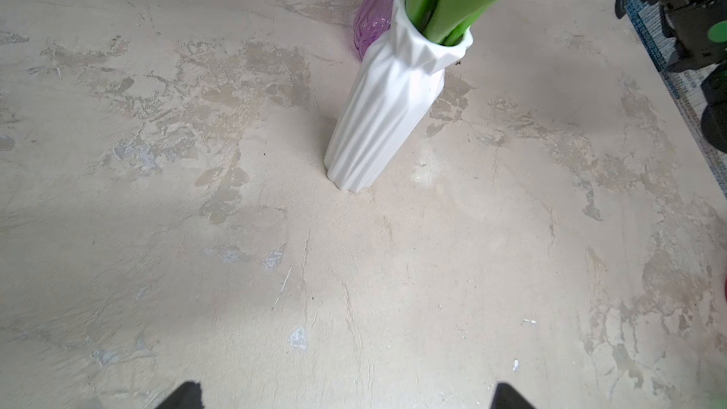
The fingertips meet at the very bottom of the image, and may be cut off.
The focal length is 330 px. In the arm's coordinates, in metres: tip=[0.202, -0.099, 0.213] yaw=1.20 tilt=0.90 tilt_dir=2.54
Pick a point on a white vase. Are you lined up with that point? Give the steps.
White vase: pixel (399, 78)
Where the gripper would land if it went straight down: (283, 375)
Gap right in the image ≈ 0.047 m
Gap up in the image ≈ 0.166 m
Image right, in the arm's axes = (cos(yaw), sin(yaw)) = (cos(1.20), sin(1.20)) = (0.362, 0.932)
Image up, in the arm's axes = (-sin(yaw), cos(yaw)) = (-0.932, 0.362)
Move = gap right × image right + gap up × image up = 0.047 × (0.362, 0.932) + 0.166 × (-0.932, 0.362) = (-0.138, 0.104) m
New position = tip + move = (0.202, -0.099) + (-0.138, 0.104) = (0.064, 0.005) m
Length of the move = √((-0.138)² + 0.104²) = 0.173 m
Lined up (within 0.02 m)? 0.173 ≥ 0.02, so no
